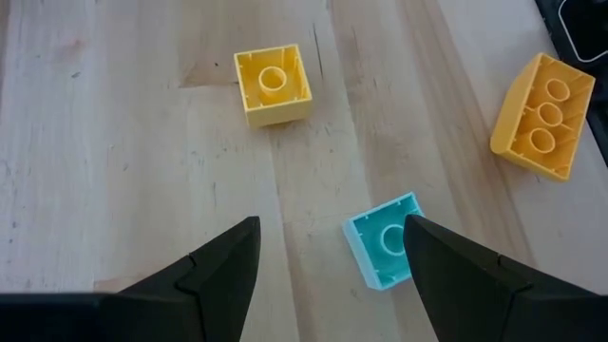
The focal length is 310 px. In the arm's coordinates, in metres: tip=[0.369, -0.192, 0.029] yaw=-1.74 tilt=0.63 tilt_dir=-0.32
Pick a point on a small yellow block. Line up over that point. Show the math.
Small yellow block: at (274, 85)
Where the gripper would land: (318, 237)
Error right in the picture ≈ -0.023 m
Error up in the picture ≈ 0.071 m
Picture right, in the arm's axes = (cos(yaw), sin(yaw)) = (cos(-1.74), sin(-1.74)) = (-0.168, -0.986)
Picture up, in the arm's axes = (-sin(yaw), cos(yaw)) = (0.986, -0.168)
Move = error right × picture right + error up × picture up = -0.023 × (-0.168, -0.986) + 0.071 × (0.986, -0.168) = (0.074, 0.011) m
Goal = tip + move = (0.369, -0.192) + (0.074, 0.011) = (0.443, -0.181) m
Distance to move = √(0.074² + 0.011²) = 0.075 m
Lined up already (within 0.02 m)? 0.075 ≥ 0.02, so no
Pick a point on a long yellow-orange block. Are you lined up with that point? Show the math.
Long yellow-orange block: at (542, 116)
Where the gripper would land: (318, 237)
Error right in the picture ≈ 0.115 m
Error up in the picture ≈ 0.060 m
Picture right, in the arm's axes = (cos(yaw), sin(yaw)) = (cos(-1.74), sin(-1.74)) = (-0.168, -0.986)
Picture up, in the arm's axes = (-sin(yaw), cos(yaw)) = (0.986, -0.168)
Move = error right × picture right + error up × picture up = 0.115 × (-0.168, -0.986) + 0.060 × (0.986, -0.168) = (0.040, -0.123) m
Goal = tip + move = (0.369, -0.192) + (0.040, -0.123) = (0.409, -0.315) m
Distance to move = √(0.040² + (-0.123)²) = 0.129 m
Lined up (within 0.02 m)? 0.129 ≥ 0.02, so no
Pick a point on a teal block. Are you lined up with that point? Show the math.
Teal block: at (382, 244)
Where the gripper would land: (318, 237)
Error right in the picture ≈ 0.023 m
Error up in the picture ≈ -0.004 m
Picture right, in the arm's axes = (cos(yaw), sin(yaw)) = (cos(-1.74), sin(-1.74)) = (-0.168, -0.986)
Picture up, in the arm's axes = (-sin(yaw), cos(yaw)) = (0.986, -0.168)
Move = error right × picture right + error up × picture up = 0.023 × (-0.168, -0.986) + (-0.004) × (0.986, -0.168) = (-0.008, -0.022) m
Goal = tip + move = (0.369, -0.192) + (-0.008, -0.022) = (0.361, -0.214) m
Distance to move = √((-0.008)² + (-0.022)²) = 0.023 m
Lined up (within 0.02 m)? 0.023 ≥ 0.02, so no
